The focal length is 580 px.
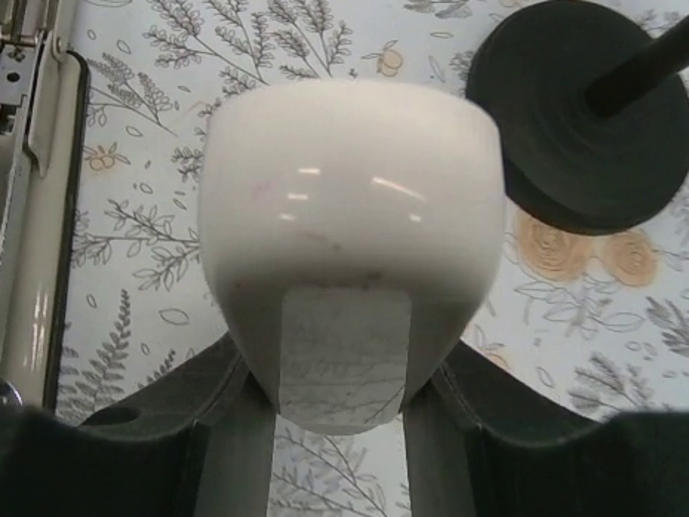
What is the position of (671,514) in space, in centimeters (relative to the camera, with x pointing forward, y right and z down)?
(3.3, 1.8, 1.4)

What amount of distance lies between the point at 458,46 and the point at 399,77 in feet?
0.12

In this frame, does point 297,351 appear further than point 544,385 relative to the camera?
No

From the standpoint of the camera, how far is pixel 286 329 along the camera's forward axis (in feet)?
0.24

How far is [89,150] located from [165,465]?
0.19 m

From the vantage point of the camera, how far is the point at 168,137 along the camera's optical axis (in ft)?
0.75

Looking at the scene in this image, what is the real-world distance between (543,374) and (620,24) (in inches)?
6.72

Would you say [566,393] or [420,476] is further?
[566,393]

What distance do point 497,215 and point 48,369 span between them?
0.18m

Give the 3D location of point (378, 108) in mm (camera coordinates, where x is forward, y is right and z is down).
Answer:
(61, 4, -16)

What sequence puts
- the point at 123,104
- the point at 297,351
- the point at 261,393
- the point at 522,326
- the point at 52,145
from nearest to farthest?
1. the point at 297,351
2. the point at 261,393
3. the point at 52,145
4. the point at 123,104
5. the point at 522,326

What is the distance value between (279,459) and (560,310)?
0.13 meters

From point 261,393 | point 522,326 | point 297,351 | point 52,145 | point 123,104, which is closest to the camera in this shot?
point 297,351

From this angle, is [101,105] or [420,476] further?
[101,105]

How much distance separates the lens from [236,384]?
3.54 inches

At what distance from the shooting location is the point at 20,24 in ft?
0.64

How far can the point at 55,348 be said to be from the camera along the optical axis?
19.9 centimetres

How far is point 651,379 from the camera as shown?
25.6 centimetres

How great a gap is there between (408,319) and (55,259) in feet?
0.56

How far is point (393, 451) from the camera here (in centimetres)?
22.4

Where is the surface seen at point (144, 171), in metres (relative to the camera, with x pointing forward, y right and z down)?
(0.223, -0.077, -0.034)

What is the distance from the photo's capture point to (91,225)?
8.44 inches

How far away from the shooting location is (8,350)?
188 mm
